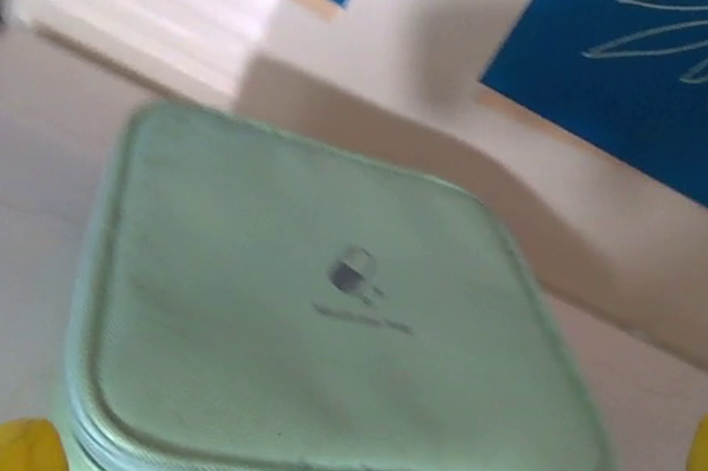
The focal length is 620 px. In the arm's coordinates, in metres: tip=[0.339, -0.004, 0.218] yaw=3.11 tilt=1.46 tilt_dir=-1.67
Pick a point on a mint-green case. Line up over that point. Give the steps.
Mint-green case: at (332, 329)
Where the gripper would land: below the picture
Offset right in the picture ≈ 0.040 m
Offset up in the picture ≈ 0.145 m
Picture right, in the arm's axes = (cos(yaw), sin(yaw)) = (cos(3.11), sin(3.11)) = (-1.000, 0.032)
Picture up, in the arm's axes = (-sin(yaw), cos(yaw)) = (-0.032, -1.000)
Move = offset right × picture right + offset up × picture up = 0.040 × (-1.000, 0.032) + 0.145 × (-0.032, -1.000) = (-0.045, -0.144) m
Goal = tip + move = (0.339, -0.004) + (-0.045, -0.144) = (0.294, -0.148) m
Length of the move = √((-0.045)² + (-0.144)²) = 0.151 m
Already lined up (within 0.02 m)? 0.151 ≥ 0.02, so no
